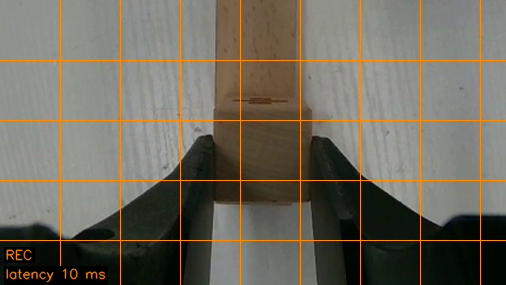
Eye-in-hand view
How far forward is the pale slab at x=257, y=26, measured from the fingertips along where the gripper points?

4.2 centimeters

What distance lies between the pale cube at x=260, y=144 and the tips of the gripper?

0.9 centimeters

